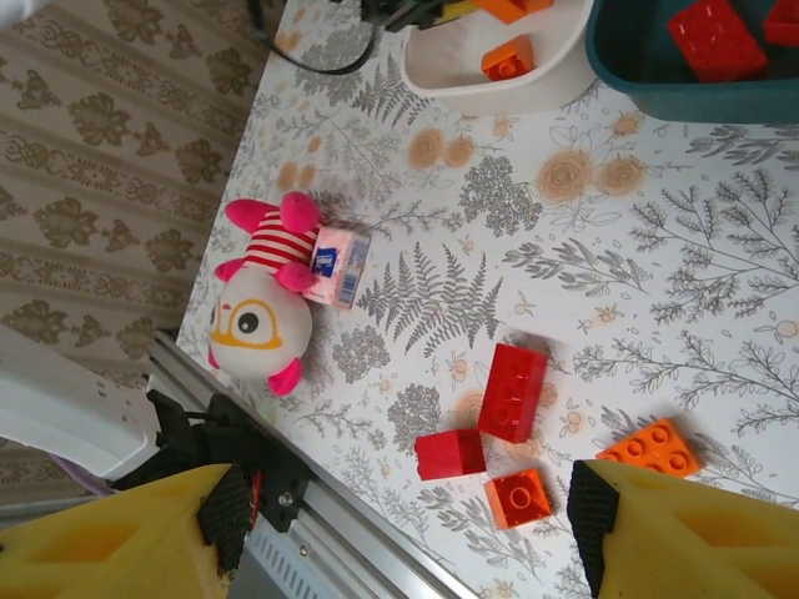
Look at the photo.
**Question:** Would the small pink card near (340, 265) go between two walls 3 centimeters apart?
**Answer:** Nope.

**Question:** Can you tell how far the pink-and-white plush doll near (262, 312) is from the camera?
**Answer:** That's 18.3 inches.

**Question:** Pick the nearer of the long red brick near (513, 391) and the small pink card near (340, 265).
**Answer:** Going with the long red brick.

